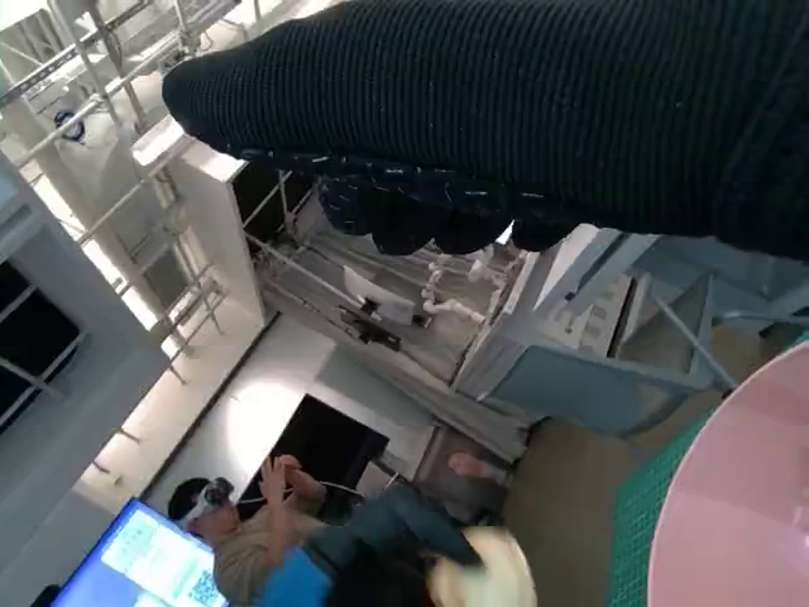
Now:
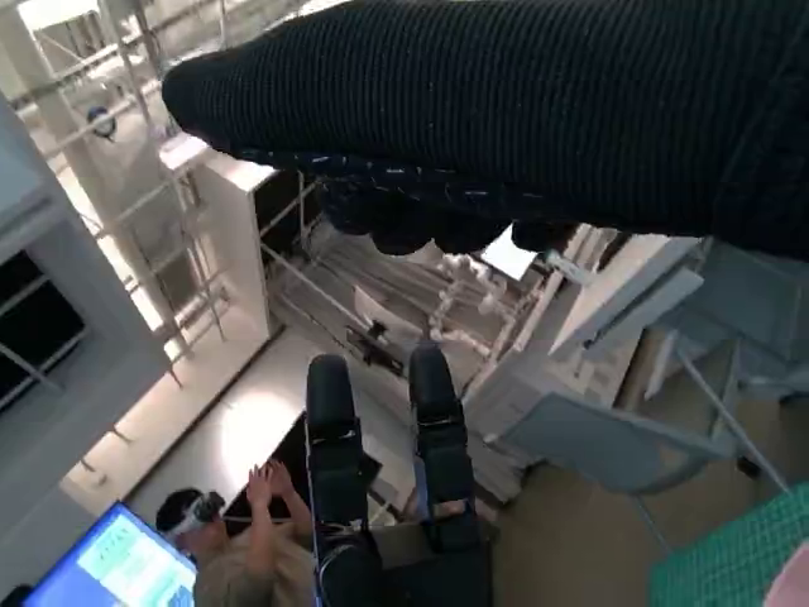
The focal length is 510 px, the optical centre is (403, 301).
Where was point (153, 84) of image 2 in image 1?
[116, 82]
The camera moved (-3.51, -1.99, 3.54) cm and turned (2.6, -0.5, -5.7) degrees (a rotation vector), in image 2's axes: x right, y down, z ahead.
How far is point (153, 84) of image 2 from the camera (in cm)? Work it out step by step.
In image 1: (116, 82)
Lens distortion: small
Corrected for the turn = (116, 82) rotated by (-2.6, 0.5, 5.7) degrees = (149, 83)
Disparity in x = 149 - 153 = -4 px, too small to triangulate
Estimated depth ≈ 242.0 cm
